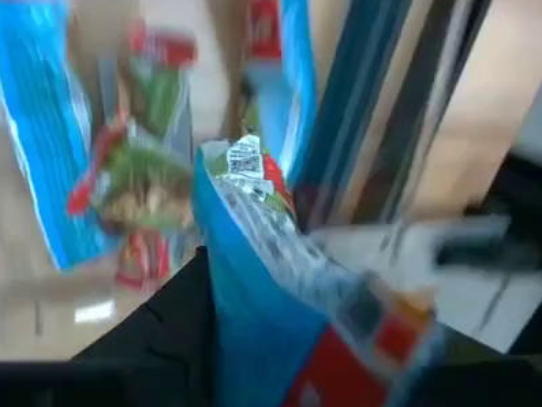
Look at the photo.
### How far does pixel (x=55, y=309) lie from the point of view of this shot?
22.9 cm

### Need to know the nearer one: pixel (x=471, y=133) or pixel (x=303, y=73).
pixel (x=303, y=73)

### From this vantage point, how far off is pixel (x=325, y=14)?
22.2 cm

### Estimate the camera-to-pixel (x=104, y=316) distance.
24.8 cm

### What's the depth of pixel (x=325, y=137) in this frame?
23.9 cm

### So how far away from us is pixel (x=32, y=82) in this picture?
15.1 cm

